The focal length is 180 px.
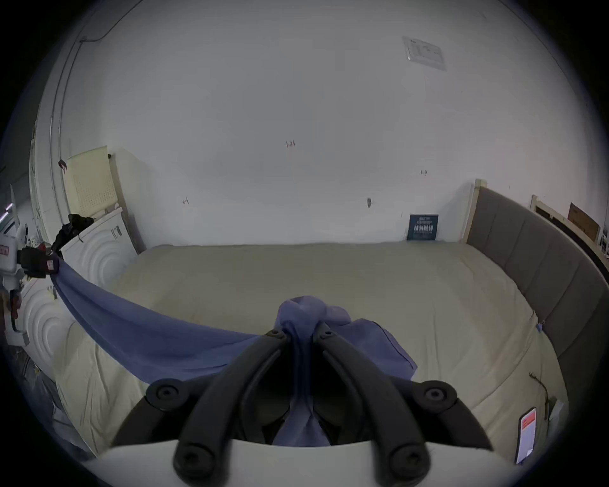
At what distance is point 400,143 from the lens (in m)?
0.64

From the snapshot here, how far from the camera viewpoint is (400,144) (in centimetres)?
64.1

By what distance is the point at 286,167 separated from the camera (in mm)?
748

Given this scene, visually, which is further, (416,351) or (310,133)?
(310,133)

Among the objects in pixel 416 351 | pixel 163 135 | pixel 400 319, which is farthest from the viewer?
pixel 163 135

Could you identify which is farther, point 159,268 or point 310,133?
point 159,268

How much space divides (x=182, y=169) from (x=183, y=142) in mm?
147

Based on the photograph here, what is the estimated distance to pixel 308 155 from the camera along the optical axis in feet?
2.35

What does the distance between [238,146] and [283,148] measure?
21.5cm

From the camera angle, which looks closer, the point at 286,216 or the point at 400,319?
the point at 400,319

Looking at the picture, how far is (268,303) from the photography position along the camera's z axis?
20.74 inches

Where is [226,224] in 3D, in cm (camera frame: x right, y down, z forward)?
(-42.1, -10.3, 91.1)

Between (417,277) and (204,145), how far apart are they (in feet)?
3.59

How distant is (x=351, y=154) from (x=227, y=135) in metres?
0.57

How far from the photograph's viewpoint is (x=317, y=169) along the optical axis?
740mm

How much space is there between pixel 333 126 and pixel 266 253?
62.9 cm

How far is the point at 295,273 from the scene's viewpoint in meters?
0.65

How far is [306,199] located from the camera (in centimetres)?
80.7

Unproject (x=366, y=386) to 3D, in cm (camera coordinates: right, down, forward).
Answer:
(2.2, 5.0, 4.8)

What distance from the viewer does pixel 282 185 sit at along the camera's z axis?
0.79m

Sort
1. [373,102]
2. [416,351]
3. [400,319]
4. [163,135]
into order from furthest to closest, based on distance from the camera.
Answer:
1. [163,135]
2. [373,102]
3. [400,319]
4. [416,351]

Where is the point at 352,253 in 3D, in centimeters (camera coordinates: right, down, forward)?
(20.4, 3.9, 75.0)

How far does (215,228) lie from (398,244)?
3.147 ft
